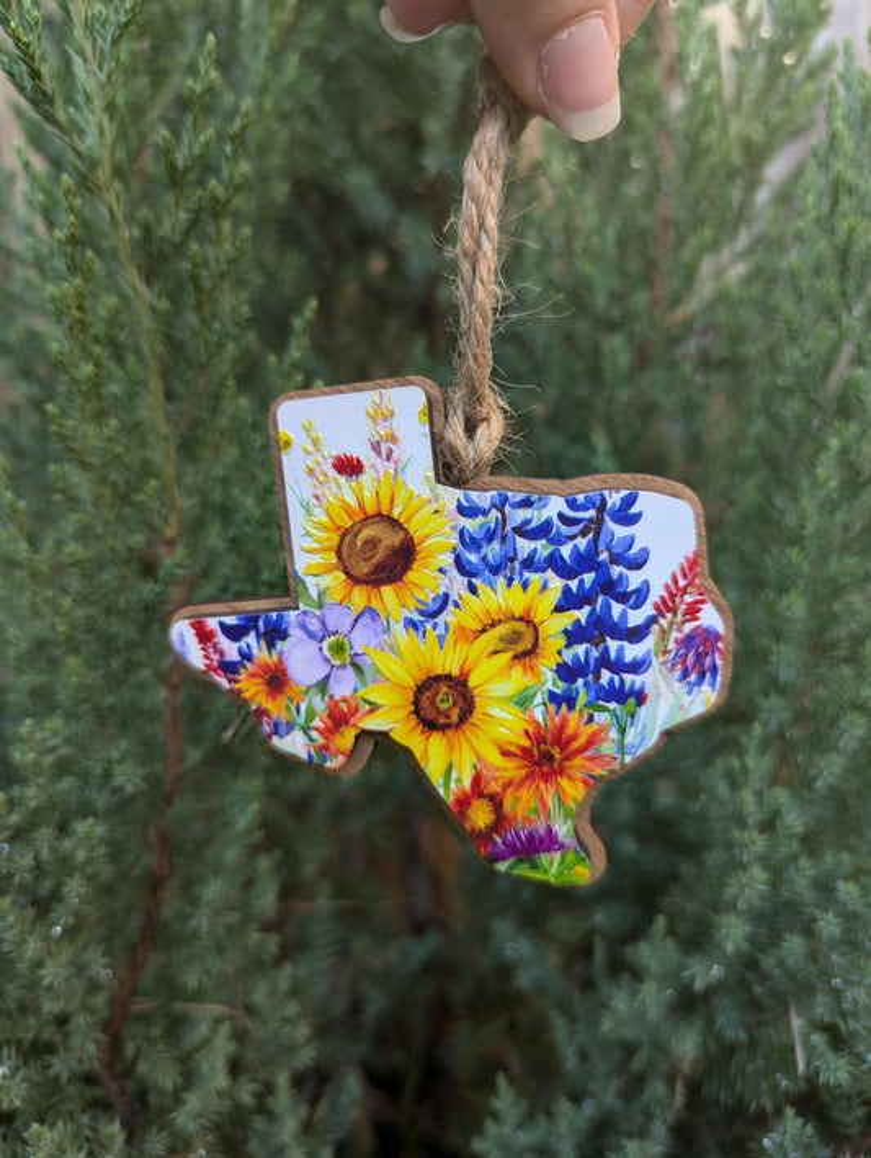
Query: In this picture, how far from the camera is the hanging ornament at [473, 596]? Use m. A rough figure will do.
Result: Approx. 0.23 m.
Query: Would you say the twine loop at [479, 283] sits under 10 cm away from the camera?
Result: Nope.
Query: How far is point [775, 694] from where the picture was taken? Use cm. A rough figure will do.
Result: Approx. 27 cm.
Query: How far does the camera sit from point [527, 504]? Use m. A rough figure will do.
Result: Approx. 0.23 m.
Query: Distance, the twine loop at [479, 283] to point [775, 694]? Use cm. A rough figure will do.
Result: Approx. 10 cm.
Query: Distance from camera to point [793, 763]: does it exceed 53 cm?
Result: Nope.
